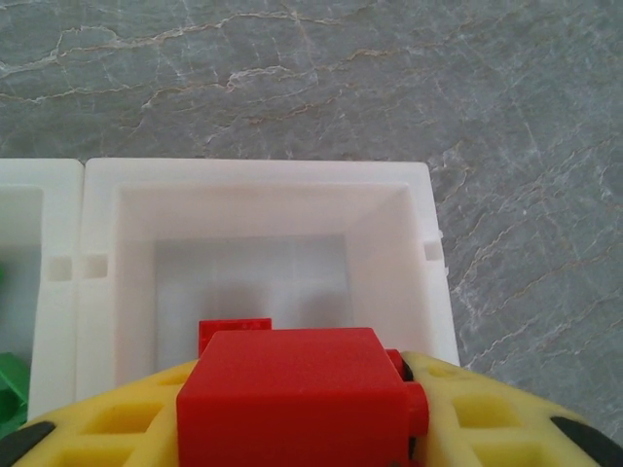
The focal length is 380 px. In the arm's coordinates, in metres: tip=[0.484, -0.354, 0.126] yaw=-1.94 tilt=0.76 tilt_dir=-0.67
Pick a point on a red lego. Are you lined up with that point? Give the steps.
Red lego: pixel (302, 398)
Where the gripper would land, going straight down: (311, 376)
Error right in the picture ≈ -0.010 m
Error up in the picture ≈ -0.002 m
Picture right, in the arm's axes = (cos(yaw), sin(yaw)) = (cos(-1.94), sin(-1.94)) = (-0.361, -0.933)
Picture up, in the arm's axes = (-sin(yaw), cos(yaw)) = (0.933, -0.361)
Move = error right × picture right + error up × picture up = -0.010 × (-0.361, -0.933) + (-0.002) × (0.933, -0.361) = (0.002, 0.010) m
Goal = tip + move = (0.484, -0.354) + (0.002, 0.010) = (0.486, -0.344) m
Distance to move = √(0.002² + 0.010²) = 0.010 m
Lined up (within 0.02 m)? 0.010 < 0.02, so yes
